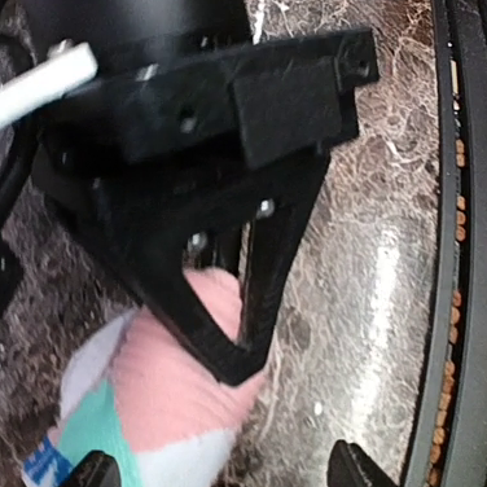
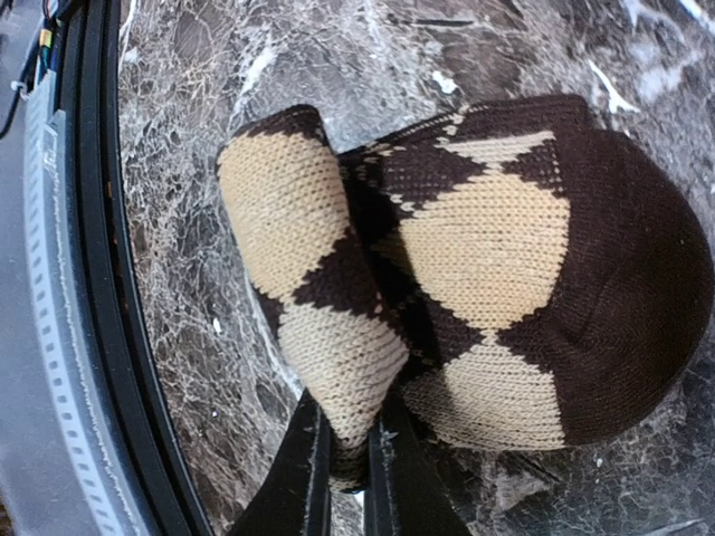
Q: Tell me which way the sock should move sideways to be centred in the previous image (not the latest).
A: right
